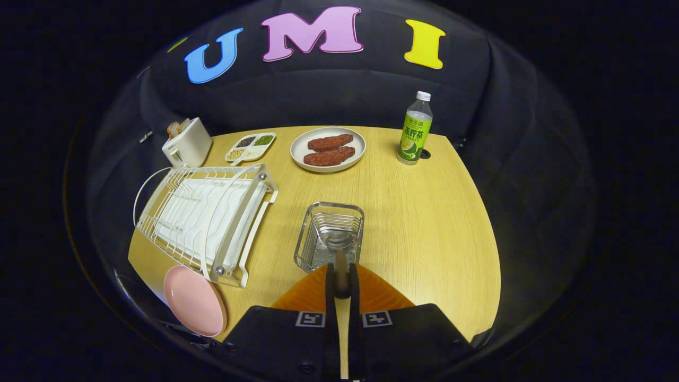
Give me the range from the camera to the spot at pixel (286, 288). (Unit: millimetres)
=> 226 mm
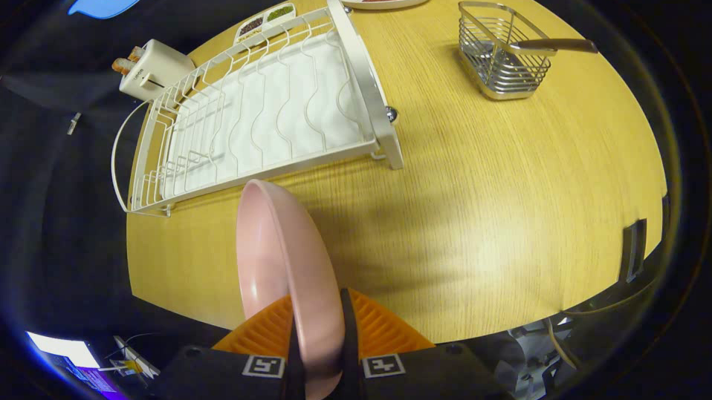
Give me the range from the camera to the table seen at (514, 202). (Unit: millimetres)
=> 193 mm
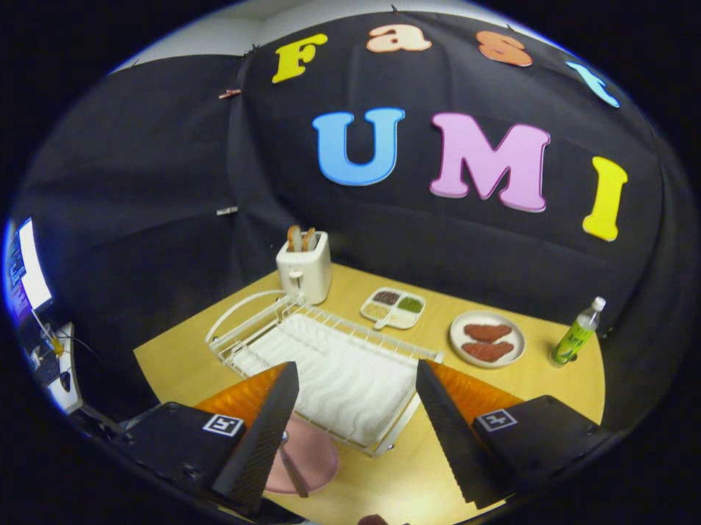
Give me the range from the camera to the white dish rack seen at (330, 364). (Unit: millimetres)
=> 433 mm
